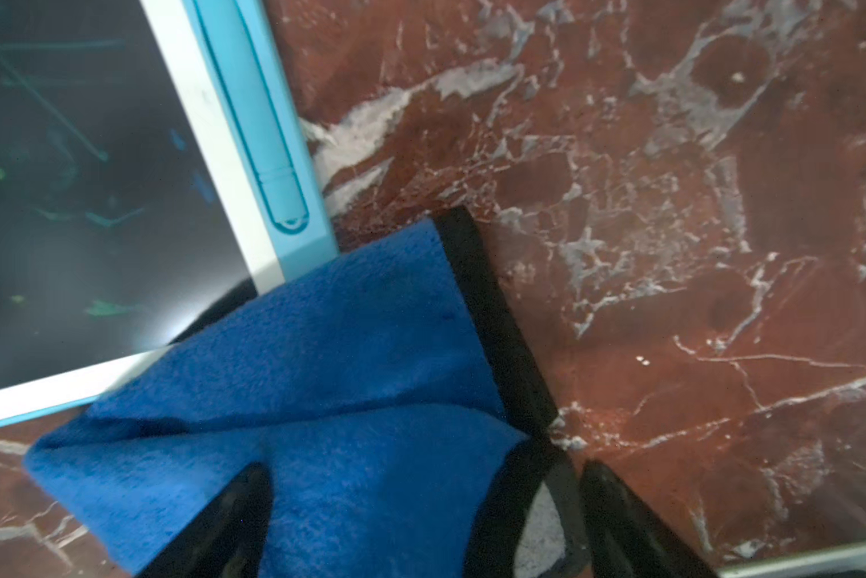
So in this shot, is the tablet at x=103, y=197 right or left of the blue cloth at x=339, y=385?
left

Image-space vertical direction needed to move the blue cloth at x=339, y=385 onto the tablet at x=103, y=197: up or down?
up

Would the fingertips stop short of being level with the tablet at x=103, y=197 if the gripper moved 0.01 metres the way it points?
yes

